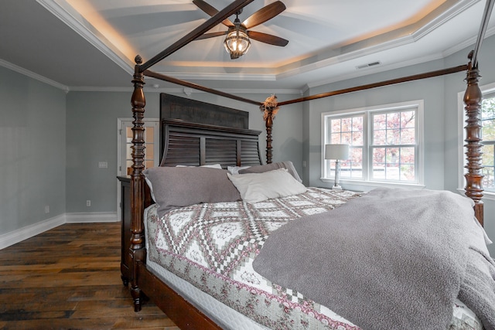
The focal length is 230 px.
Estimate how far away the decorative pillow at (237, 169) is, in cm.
262.9
